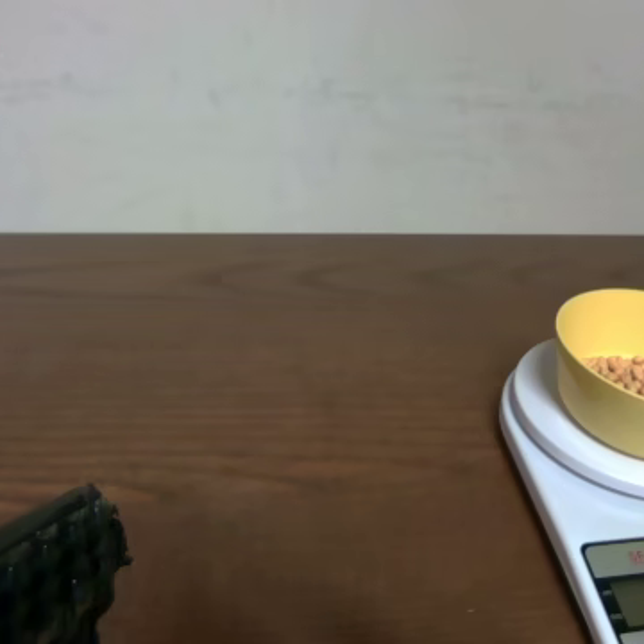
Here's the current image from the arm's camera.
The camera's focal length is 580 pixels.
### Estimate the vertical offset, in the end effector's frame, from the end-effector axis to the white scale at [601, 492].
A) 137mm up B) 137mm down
B

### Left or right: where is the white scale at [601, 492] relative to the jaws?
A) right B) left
A

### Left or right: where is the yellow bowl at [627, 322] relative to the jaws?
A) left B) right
B

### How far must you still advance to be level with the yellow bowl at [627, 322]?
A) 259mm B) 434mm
A

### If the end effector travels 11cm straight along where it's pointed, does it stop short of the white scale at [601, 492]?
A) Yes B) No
A

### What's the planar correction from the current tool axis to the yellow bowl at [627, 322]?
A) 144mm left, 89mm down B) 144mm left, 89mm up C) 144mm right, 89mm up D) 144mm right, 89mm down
D

